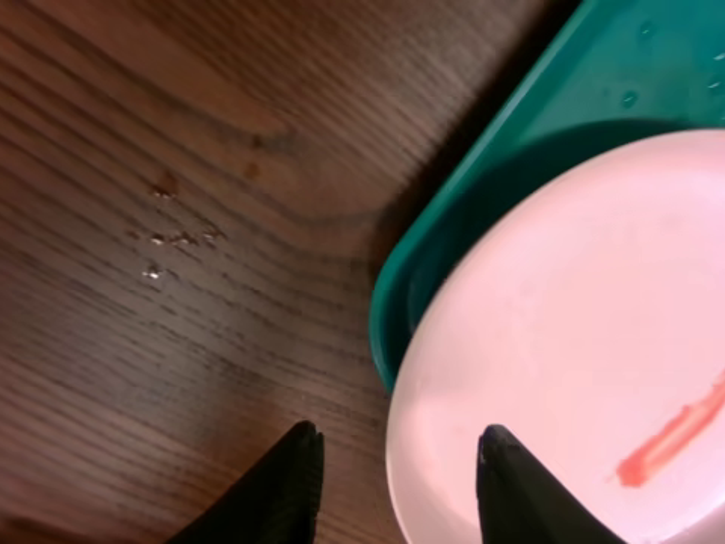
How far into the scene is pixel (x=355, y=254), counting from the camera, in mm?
161 millimeters
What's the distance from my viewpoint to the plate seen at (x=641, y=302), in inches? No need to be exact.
6 inches
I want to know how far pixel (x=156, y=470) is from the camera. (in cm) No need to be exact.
19 centimeters
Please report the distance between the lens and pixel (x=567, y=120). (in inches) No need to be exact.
6 inches
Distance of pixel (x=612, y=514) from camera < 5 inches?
no
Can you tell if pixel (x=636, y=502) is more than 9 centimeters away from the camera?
yes
